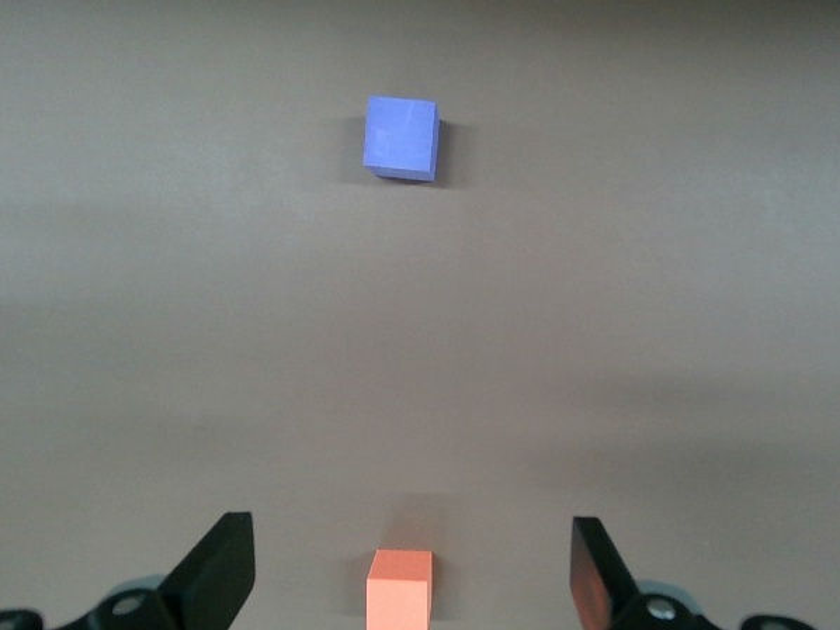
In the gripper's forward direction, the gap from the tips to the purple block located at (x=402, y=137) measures 333 millimeters.
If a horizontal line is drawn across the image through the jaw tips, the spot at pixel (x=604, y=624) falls below it.
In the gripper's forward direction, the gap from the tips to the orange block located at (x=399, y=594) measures 344 millimeters.
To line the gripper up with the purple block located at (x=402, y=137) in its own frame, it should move 30 millimeters left and 189 millimeters up.
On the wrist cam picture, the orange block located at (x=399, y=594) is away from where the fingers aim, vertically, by 243 millimeters down.
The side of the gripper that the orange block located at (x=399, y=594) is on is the left.
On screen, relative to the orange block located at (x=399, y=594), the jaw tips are higher.
